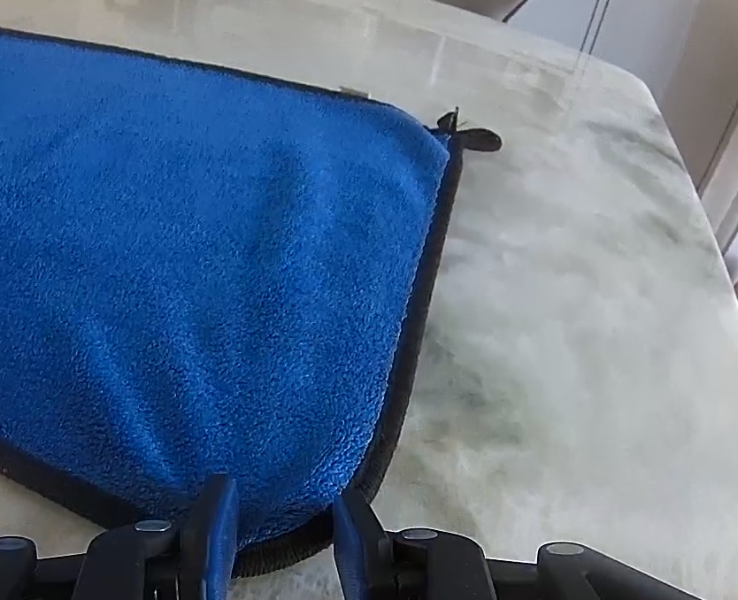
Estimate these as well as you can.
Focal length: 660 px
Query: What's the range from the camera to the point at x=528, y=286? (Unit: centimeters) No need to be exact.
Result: 28 cm.
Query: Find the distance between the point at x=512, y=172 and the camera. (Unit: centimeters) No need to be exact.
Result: 37 cm.
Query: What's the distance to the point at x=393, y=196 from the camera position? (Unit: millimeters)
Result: 300 mm.
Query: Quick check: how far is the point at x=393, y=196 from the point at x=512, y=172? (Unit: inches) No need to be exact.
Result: 4 in.
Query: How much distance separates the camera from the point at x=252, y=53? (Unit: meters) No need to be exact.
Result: 0.43 m.
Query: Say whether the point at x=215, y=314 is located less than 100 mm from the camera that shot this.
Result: No.
